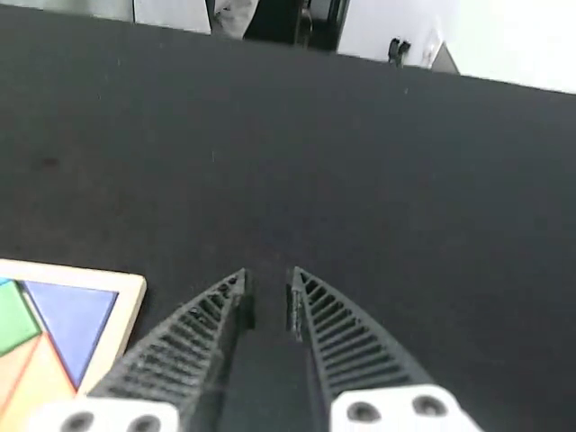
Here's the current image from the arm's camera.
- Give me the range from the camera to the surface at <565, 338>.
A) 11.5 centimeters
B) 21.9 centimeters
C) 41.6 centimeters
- B
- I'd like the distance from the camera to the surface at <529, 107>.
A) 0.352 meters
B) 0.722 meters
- A
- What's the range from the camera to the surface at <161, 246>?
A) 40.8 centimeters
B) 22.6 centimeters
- B
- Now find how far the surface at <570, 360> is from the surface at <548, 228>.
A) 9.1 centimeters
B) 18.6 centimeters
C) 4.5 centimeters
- A
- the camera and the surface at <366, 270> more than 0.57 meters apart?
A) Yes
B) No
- B
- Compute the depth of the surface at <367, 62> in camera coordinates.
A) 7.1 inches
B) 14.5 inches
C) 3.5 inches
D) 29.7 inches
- B
